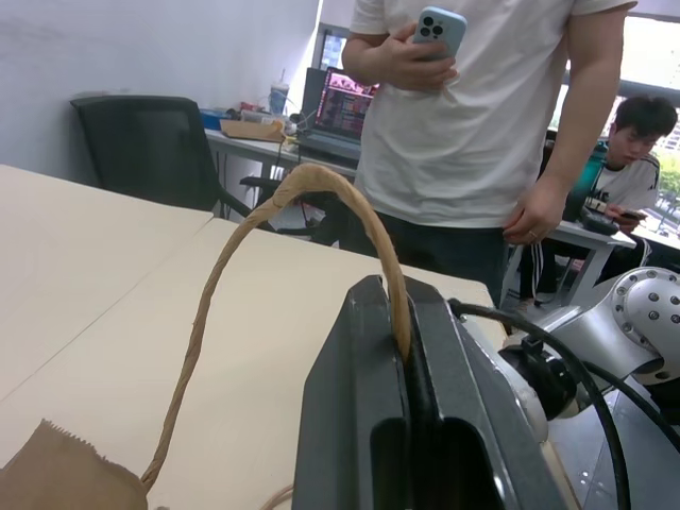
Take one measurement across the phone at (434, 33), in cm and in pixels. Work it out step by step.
Physical span ≈ 7.0 cm
Edge pixels: (417, 28), (460, 42)
Span in pixels = √((460 - 417)² + (42 - 28)²) = 45 px
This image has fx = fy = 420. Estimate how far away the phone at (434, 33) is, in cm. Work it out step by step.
Distance = focal length × physical span / span in pixels = 420 × 7.0 / 45 = 65.3 cm
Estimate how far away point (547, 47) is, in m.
0.708
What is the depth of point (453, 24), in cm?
61.4
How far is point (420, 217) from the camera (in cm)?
85.5
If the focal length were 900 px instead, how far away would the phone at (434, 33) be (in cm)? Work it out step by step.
Distance = focal length × physical span / span in pixels = 900 × 7.0 / 45 = 140.0 cm
